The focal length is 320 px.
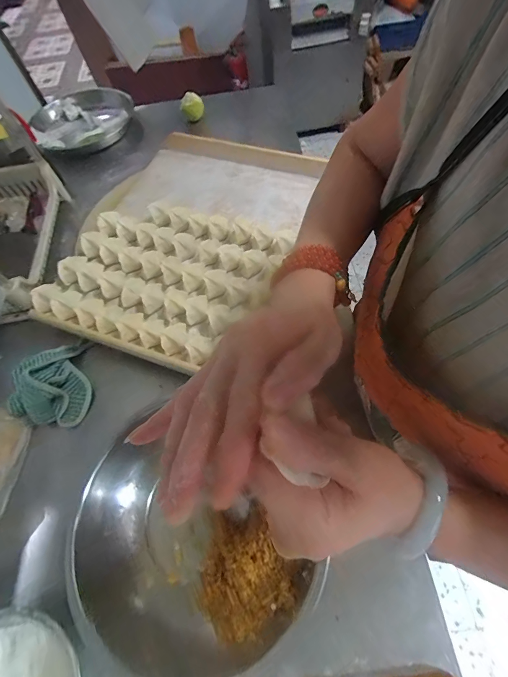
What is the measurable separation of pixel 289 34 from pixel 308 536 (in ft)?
6.902

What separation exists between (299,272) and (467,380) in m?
0.134

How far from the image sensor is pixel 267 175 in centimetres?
69.5

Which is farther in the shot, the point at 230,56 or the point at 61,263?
the point at 230,56

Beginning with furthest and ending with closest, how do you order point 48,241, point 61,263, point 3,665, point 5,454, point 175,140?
point 175,140
point 48,241
point 61,263
point 5,454
point 3,665

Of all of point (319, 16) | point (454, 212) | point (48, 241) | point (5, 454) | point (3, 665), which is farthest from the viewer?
point (319, 16)

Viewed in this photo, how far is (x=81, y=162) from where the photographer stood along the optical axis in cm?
83.0

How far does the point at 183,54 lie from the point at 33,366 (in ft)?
6.741

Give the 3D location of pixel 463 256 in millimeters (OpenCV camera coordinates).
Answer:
(133, -53, 200)

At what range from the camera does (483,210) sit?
0.610ft

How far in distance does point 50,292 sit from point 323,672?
0.642 meters

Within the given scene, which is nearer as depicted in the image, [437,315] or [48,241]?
[437,315]

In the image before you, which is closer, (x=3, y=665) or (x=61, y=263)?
(x=3, y=665)

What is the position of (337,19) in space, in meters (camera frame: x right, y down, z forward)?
(0.431, -1.643, 1.592)

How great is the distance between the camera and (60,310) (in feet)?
1.805

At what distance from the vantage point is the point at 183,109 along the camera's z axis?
834 millimetres

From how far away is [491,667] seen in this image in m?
0.952

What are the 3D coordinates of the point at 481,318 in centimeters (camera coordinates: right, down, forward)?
(14.1, -1.2, 19.7)

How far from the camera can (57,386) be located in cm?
52.2

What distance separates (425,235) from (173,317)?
0.415m

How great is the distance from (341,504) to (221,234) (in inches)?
21.19

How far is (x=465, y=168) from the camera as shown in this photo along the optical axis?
0.631ft

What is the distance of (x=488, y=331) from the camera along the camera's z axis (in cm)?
19.1
